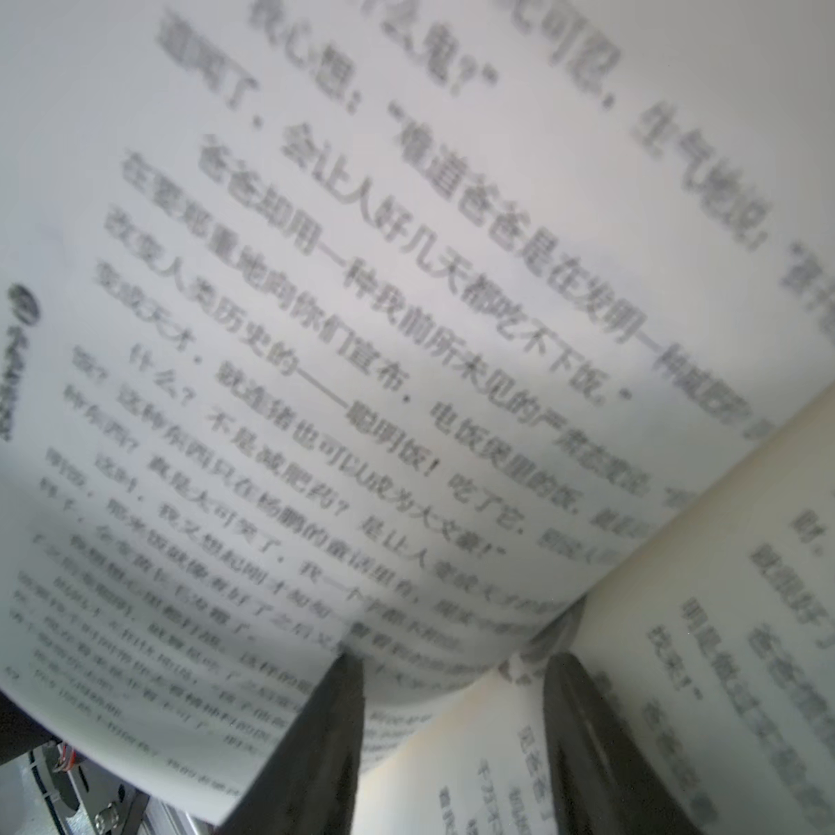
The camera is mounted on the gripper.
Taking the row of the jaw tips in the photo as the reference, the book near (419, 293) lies above it.
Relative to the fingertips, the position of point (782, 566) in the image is higher.
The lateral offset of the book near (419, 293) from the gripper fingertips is 0.5 cm to the left.
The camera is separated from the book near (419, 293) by 5.7 cm.
